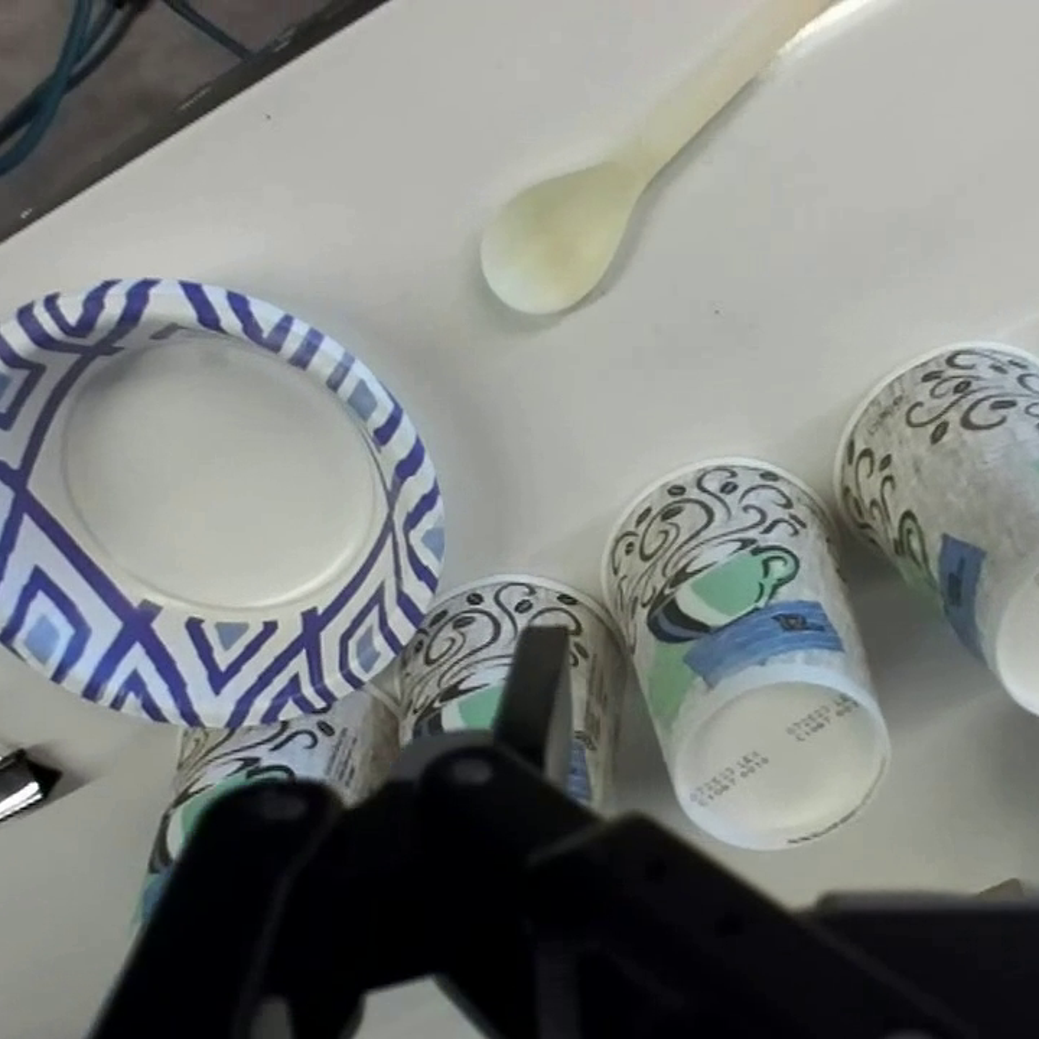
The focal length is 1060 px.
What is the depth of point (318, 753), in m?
0.36
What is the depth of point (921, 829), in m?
0.47
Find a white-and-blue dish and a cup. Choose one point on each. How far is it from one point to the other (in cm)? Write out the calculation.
White-and-blue dish: at (183, 502), depth ≈ 35.6 cm
Cup: at (722, 579), depth ≈ 31.5 cm
Offset across the image ≈ 18.0 cm
Depth offset = 35.6 - 31.5 = 4.1 cm
Total distance = √(offset across the image² + depth offset²) = √(18.0² + 4.1²) = 18.5 cm
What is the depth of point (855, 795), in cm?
29.6
